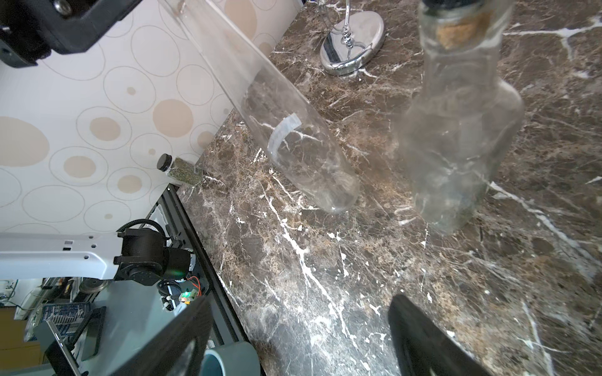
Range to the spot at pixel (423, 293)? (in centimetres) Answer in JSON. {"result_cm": 25.8}
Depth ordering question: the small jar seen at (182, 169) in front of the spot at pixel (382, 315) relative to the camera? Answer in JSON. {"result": false}
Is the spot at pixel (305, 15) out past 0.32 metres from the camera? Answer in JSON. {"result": true}
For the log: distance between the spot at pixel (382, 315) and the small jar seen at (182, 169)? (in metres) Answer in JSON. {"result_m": 0.543}
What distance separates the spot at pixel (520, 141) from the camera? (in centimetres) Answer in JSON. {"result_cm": 26.0}
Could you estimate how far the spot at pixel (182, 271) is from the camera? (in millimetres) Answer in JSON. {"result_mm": 454}
